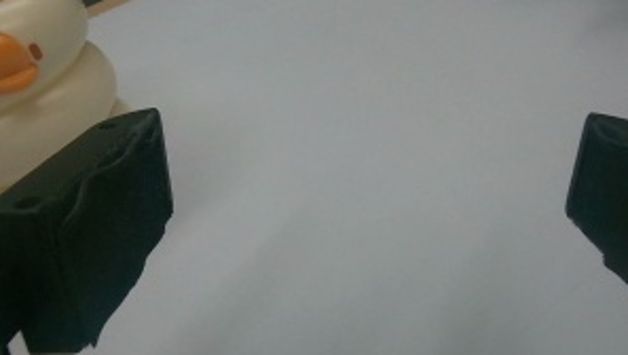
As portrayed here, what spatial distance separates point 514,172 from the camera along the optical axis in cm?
20.1

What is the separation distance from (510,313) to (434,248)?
1.42 inches

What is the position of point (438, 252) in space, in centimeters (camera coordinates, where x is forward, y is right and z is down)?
(17.7, 4.8, 2.9)

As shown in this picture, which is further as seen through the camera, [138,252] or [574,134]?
[574,134]

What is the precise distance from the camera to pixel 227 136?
0.834 feet

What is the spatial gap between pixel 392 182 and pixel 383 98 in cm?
7.0

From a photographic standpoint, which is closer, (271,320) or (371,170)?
(271,320)

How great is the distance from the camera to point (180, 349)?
0.535 feet

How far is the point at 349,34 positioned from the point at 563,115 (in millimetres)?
160

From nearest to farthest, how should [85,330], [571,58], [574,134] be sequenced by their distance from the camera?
[85,330] < [574,134] < [571,58]

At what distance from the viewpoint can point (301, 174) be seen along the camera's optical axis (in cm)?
22.1

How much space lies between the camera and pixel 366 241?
0.608ft

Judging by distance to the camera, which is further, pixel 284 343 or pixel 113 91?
pixel 113 91

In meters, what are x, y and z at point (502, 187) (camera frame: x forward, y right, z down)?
(0.196, 0.082, 0.004)

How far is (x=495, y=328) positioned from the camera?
0.151 meters

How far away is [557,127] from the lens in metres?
0.220

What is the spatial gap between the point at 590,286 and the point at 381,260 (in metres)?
0.073

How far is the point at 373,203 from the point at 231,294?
0.229ft

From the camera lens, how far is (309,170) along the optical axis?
223mm

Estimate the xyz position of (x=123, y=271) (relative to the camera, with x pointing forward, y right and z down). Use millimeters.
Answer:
(81, -32, 16)

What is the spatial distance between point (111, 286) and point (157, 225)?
0.052 feet

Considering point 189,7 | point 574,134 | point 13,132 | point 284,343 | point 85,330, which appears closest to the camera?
point 85,330

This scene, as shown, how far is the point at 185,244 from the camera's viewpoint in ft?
0.653
